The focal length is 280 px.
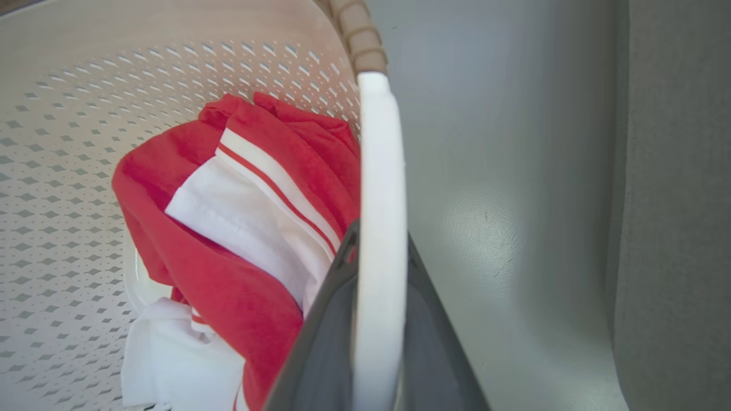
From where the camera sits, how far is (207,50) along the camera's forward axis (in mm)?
171
